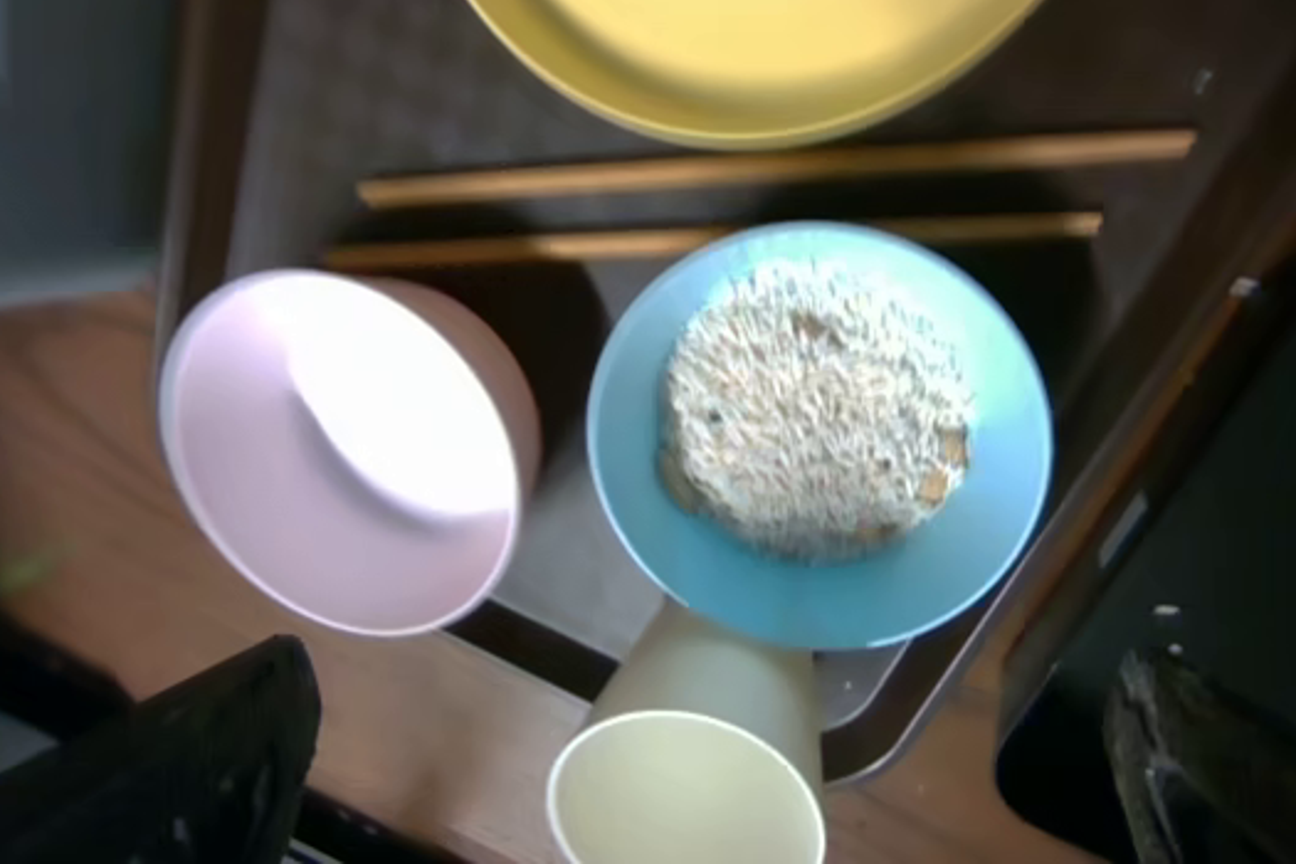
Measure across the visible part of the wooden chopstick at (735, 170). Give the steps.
Physical size ≈ 24.6 cm
Edge pixels: (359, 193), (1194, 142)
Size in the image = sqrt((1194 - 359)^2 + (193 - 142)^2) = 837 px
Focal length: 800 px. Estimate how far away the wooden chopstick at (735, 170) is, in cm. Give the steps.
Depth = focal length * physical size / size in the image = 800 * 24.6 / 837 = 23.5 cm
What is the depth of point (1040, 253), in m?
0.23
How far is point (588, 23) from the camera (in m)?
0.23
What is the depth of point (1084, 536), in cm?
25.0
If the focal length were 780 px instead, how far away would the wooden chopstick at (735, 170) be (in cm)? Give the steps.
Depth = focal length * physical size / size in the image = 780 * 24.6 / 837 = 22.9 cm
